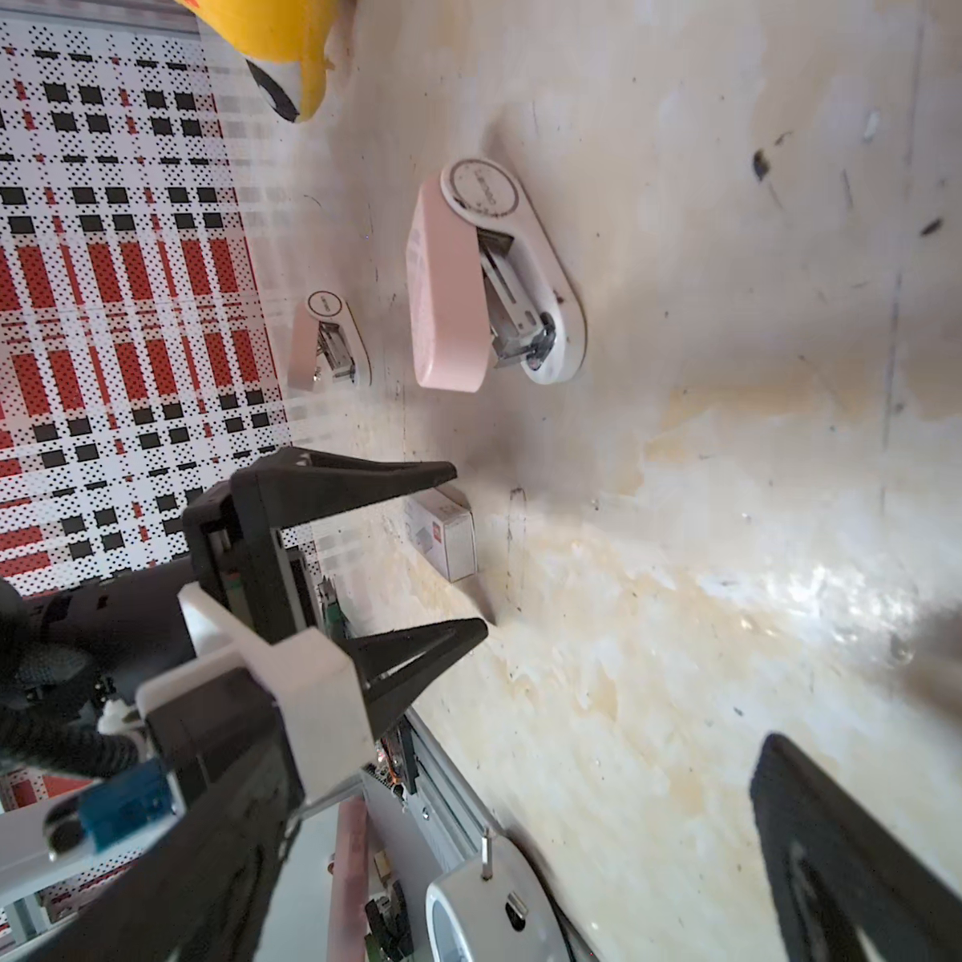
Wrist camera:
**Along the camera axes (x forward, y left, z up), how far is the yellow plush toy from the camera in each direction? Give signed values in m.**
(0.221, 0.094, 0.167)

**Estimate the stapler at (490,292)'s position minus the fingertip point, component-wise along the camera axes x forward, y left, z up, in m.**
(0.060, 0.006, 0.098)

